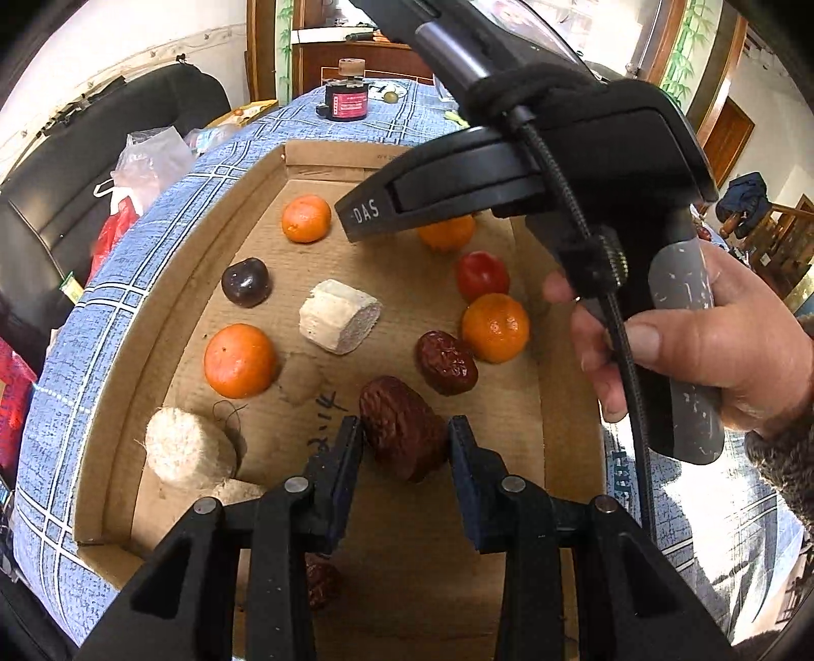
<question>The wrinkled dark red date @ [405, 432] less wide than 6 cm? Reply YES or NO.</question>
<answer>YES.</answer>
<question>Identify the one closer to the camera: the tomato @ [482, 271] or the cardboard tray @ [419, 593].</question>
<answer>The cardboard tray.</answer>
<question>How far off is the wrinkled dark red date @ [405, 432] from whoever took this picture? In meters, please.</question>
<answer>0.11 m.</answer>
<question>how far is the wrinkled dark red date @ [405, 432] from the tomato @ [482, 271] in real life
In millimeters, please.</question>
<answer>96 mm.</answer>
